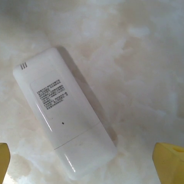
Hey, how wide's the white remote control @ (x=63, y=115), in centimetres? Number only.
5.0
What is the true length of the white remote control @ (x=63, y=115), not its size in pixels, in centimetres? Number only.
12.7
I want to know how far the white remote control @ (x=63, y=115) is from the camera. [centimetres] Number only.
14.5
